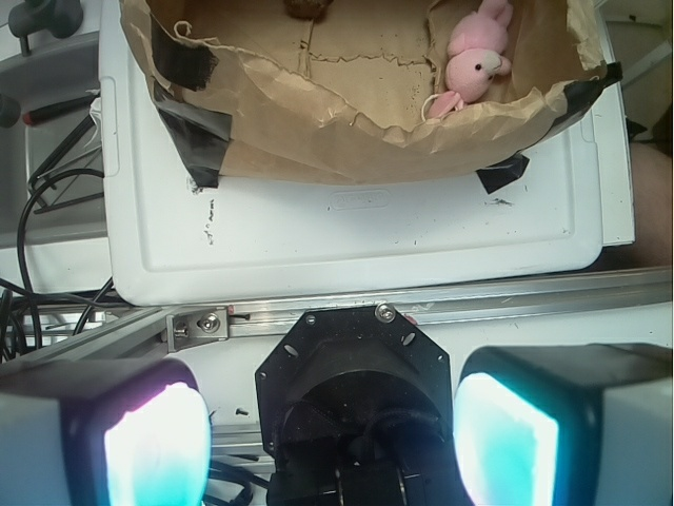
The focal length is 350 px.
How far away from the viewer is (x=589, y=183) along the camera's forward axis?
0.281 meters

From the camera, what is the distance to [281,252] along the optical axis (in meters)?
0.278

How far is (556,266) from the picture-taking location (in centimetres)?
27.7

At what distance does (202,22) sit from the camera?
0.278 meters

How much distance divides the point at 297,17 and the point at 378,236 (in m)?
0.201

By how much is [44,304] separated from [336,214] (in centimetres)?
26.2

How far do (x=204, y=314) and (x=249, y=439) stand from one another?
0.344 feet

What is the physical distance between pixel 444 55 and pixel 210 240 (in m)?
0.250

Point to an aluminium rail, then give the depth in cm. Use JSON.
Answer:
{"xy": [421, 306], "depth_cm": 27.7}

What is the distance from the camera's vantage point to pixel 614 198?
28.3 cm

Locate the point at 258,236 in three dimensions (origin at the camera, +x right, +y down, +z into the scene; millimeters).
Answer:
(-49, -17, 278)

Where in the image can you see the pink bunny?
(476, 58)

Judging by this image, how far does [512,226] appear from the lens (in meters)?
0.281

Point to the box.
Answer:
(348,138)

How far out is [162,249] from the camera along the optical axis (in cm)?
27.6

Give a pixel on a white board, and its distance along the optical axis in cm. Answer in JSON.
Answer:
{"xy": [348, 237], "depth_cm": 27.9}

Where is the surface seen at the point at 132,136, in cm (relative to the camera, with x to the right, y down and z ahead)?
(-15.4, -9.9, 27.7)

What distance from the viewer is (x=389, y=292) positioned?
10.89 inches
